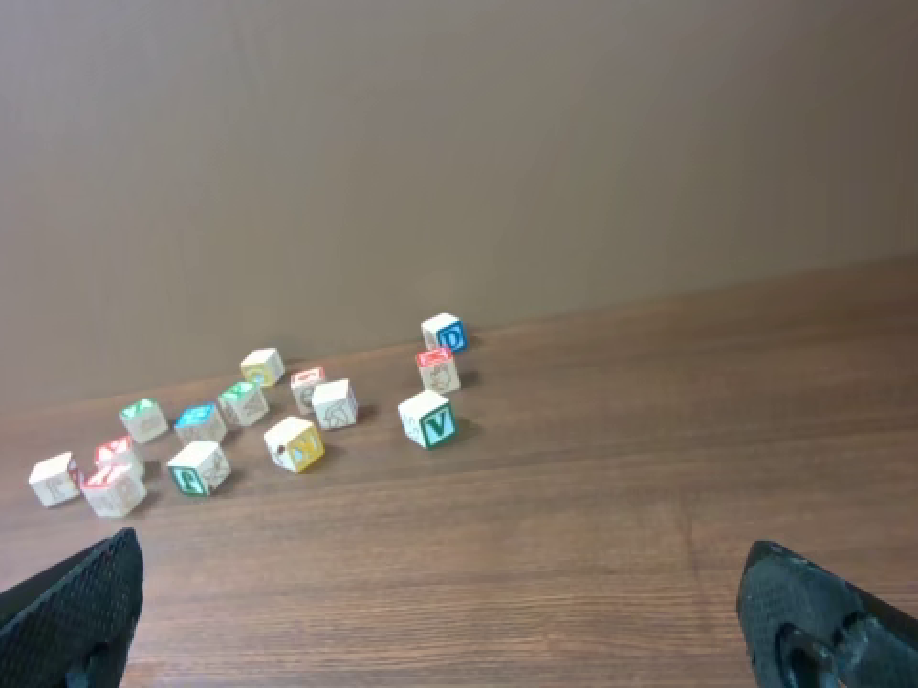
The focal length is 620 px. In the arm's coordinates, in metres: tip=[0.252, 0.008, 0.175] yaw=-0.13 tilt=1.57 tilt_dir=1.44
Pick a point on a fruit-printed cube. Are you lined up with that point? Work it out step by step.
Fruit-printed cube: pixel (291, 438)
Going straight down, the gripper lands: below the image
Error right in the image ≈ -0.152 m
Error up in the image ≈ 0.318 m
Image right, in the arm's axes = (cos(yaw), sin(yaw)) = (cos(-0.13), sin(-0.13)) = (0.992, -0.130)
Image up, in the arm's axes = (-sin(yaw), cos(yaw)) = (0.130, 0.992)
Move = error right · image right + error up · image up = -0.152 · (0.992, -0.130) + 0.318 · (0.130, 0.992) = (-0.109, 0.335) m
Target = tip + move = (0.252, 0.008) + (-0.109, 0.335) = (0.143, 0.343) m
Length of the move = √((-0.109)² + 0.335²) = 0.352 m
Lined up (within 0.02 m)? 0.352 ≥ 0.02, so no
